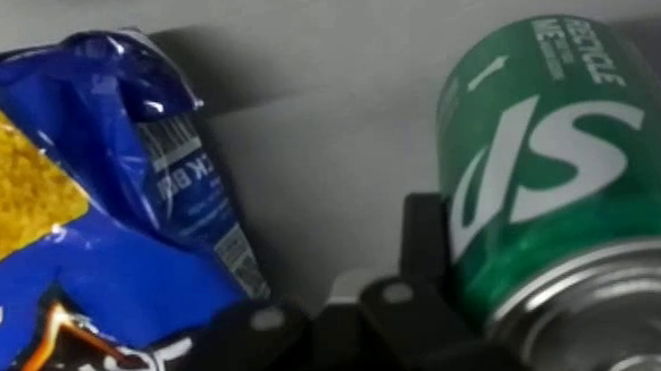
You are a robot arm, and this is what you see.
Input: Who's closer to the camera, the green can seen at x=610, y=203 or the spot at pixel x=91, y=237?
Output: the green can seen at x=610, y=203
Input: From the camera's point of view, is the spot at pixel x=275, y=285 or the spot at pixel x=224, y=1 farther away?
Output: the spot at pixel x=275, y=285
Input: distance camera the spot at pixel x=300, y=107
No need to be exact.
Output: 10 inches
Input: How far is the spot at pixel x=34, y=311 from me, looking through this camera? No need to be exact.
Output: 10 inches
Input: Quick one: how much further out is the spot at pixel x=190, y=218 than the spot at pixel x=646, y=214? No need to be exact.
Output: 5 inches
